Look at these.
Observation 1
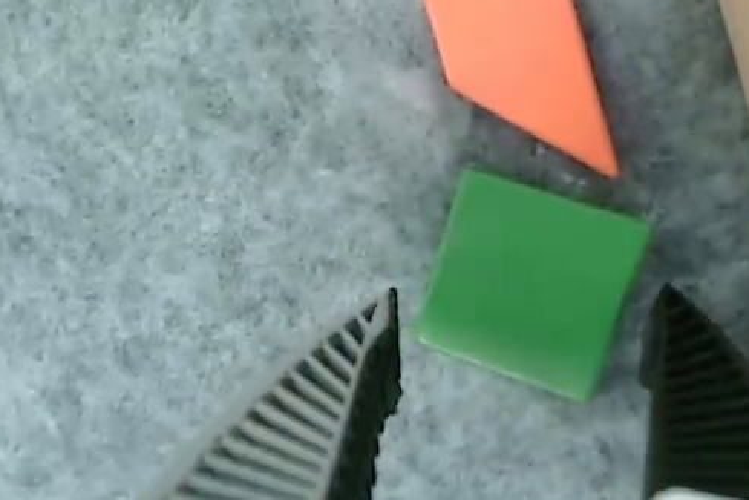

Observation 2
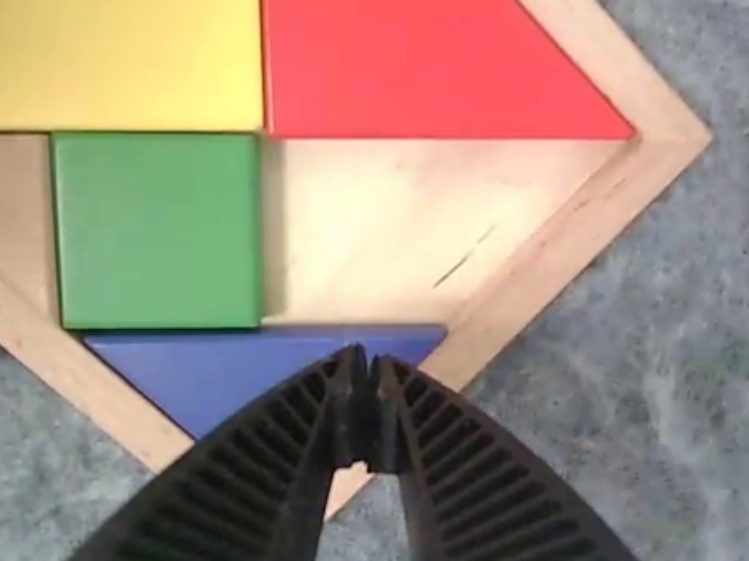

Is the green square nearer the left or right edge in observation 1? Right.
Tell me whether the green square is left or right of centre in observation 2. Left.
